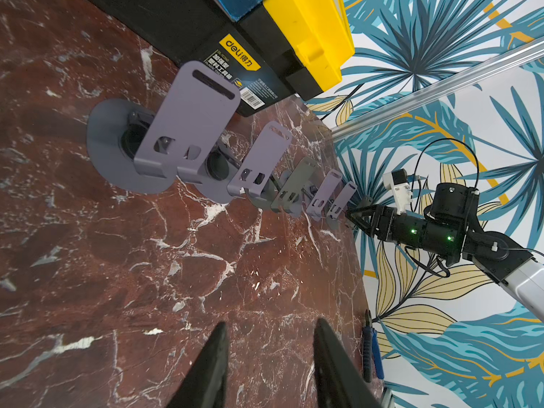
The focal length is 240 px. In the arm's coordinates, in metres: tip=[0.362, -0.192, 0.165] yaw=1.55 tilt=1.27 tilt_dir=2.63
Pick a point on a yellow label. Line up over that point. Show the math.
Yellow label: at (229, 43)
Where the gripper would land: (90, 335)
Error right in the image ≈ 0.014 m
Error up in the image ≈ 0.256 m
Image right, in the arm's axes = (cos(yaw), sin(yaw)) = (cos(1.55), sin(1.55)) = (0.021, 1.000)
Image up, in the arm's axes = (-sin(yaw), cos(yaw)) = (-1.000, 0.021)
Move = error right × image right + error up × image up = 0.014 × (0.021, 1.000) + 0.256 × (-1.000, 0.021) = (-0.256, 0.019) m
New position = tip + move = (0.362, -0.192) + (-0.256, 0.019) = (0.106, -0.173) m
Length of the move = √((-0.256)² + 0.019²) = 0.257 m
Lined up to begin with (within 0.02 m)? 0.257 ≥ 0.02, so no
